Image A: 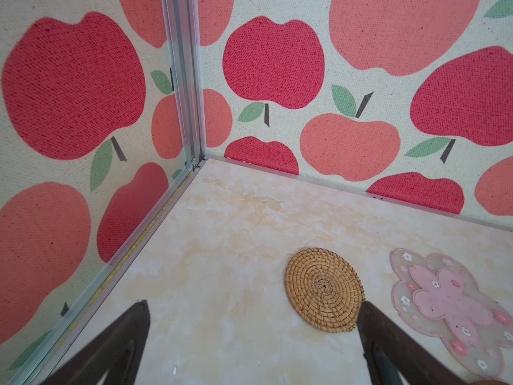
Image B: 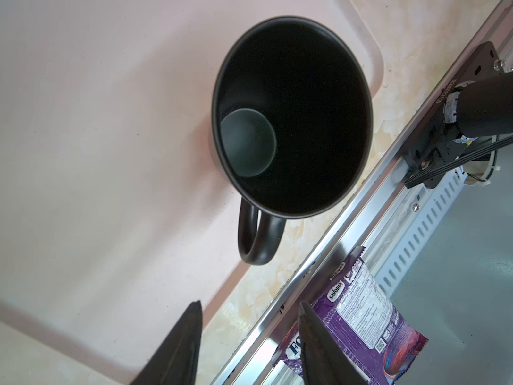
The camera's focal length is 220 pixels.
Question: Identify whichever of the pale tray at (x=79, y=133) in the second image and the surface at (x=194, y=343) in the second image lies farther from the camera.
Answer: The pale tray at (x=79, y=133) in the second image.

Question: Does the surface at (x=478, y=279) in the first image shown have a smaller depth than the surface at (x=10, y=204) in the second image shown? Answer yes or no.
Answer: No.

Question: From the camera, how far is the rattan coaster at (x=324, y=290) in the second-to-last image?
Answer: Approximately 29.4 centimeters.

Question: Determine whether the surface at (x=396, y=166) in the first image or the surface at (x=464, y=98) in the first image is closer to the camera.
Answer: The surface at (x=464, y=98) in the first image.

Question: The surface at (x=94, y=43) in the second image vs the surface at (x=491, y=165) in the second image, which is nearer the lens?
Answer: The surface at (x=94, y=43) in the second image.

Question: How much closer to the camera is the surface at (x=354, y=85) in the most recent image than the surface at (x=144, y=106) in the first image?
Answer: 23.1 centimeters.

